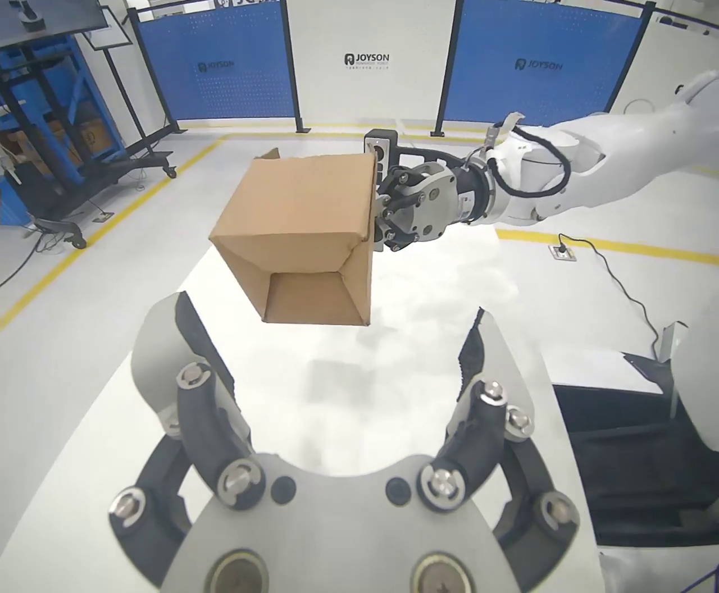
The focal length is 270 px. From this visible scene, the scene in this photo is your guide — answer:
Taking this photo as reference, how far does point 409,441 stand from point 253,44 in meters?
3.388

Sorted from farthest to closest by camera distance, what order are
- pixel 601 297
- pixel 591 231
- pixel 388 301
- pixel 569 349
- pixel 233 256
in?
pixel 591 231 > pixel 601 297 > pixel 569 349 > pixel 388 301 > pixel 233 256

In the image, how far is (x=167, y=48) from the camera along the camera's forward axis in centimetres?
244.2

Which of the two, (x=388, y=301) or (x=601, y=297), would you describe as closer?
(x=388, y=301)

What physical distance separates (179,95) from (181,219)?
83.25 inches

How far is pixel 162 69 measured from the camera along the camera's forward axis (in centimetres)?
260.0

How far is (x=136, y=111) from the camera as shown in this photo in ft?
8.375

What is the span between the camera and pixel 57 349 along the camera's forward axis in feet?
3.637

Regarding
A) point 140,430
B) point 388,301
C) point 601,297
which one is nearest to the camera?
point 140,430

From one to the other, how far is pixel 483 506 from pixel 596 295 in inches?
59.52

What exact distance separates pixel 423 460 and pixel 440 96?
317.6cm

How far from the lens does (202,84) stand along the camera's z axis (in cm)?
267.3

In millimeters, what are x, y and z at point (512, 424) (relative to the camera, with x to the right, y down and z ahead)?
(50, 36, 77)

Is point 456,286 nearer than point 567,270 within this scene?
Yes

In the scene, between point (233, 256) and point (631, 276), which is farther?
point (631, 276)

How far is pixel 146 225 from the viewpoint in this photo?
1741 millimetres

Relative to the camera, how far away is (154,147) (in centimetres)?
277.6

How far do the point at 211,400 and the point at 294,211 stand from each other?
3.83 inches

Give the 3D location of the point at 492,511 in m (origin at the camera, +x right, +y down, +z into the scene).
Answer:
(0.153, 0.215, 0.260)

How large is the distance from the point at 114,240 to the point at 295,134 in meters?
2.039

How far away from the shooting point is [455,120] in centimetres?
254.3

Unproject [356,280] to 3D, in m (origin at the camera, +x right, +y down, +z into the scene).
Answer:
(0.007, -0.012, 0.158)

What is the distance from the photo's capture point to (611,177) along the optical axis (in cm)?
26.9
